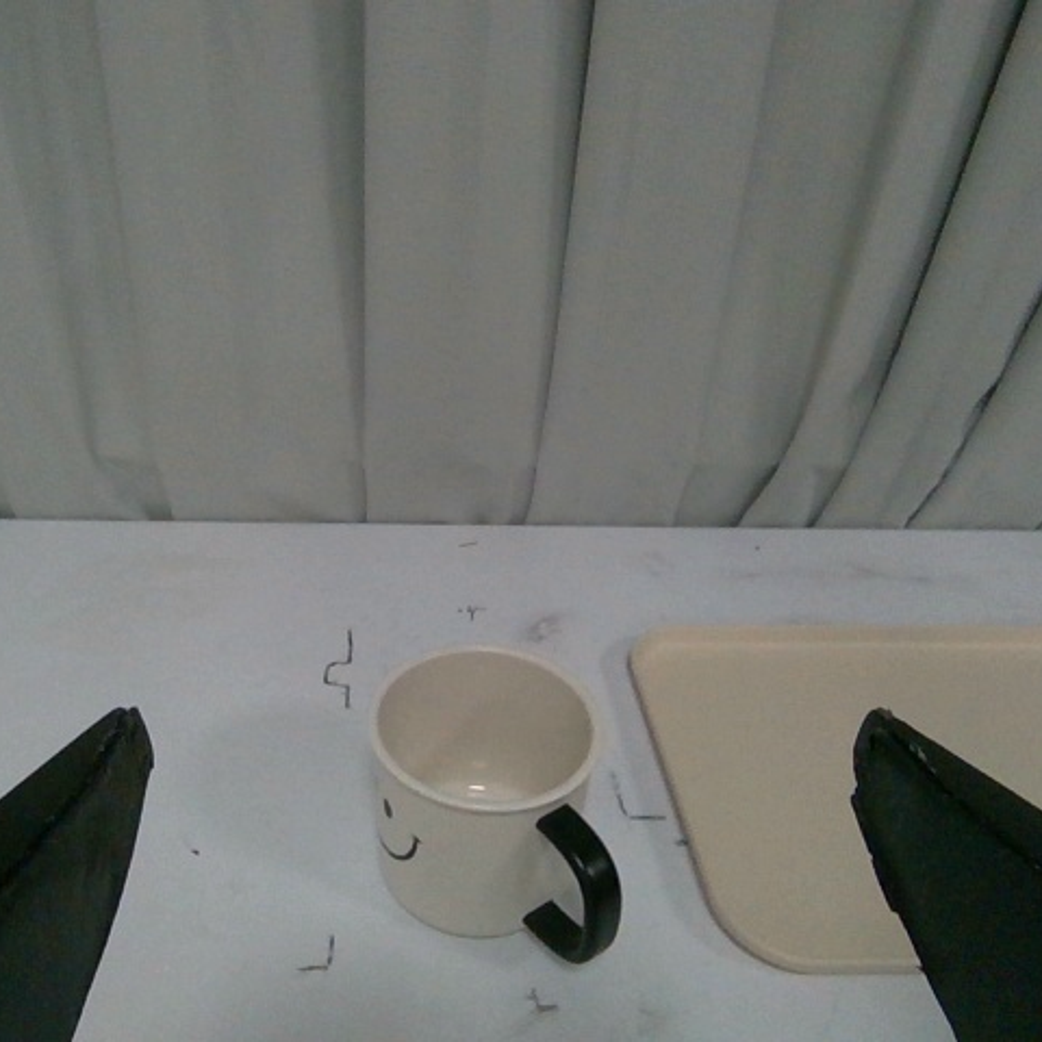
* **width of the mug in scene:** 84 millimeters.
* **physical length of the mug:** 118 millimeters.
